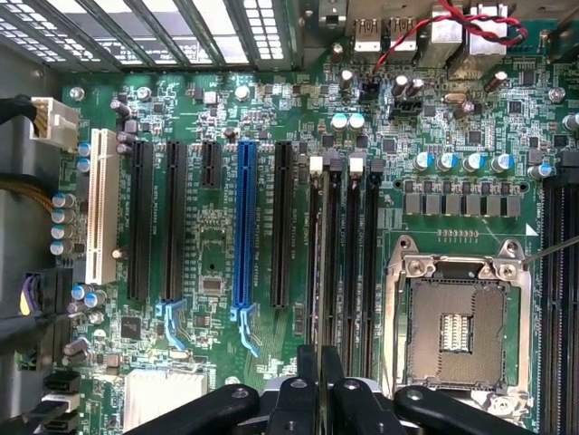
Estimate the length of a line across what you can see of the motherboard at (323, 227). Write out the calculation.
True size ~ 26.8 cm
Edges: (61, 231), (544, 225)
Size in pixels = sqrt((544 - 61)**2 + (231 - 225)**2) = 483 px
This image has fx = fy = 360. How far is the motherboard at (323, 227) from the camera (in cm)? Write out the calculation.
Distance from the camera = focal length * true size / size in pixels = 360 * 26.8 / 483 = 20.0 cm
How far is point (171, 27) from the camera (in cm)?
16.5
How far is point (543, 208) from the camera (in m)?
0.189
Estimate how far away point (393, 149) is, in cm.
19.6
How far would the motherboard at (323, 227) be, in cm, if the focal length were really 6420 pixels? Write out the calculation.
Distance from the camera = focal length * true size / size in pixels = 6420 * 26.8 / 483 = 356.2 cm
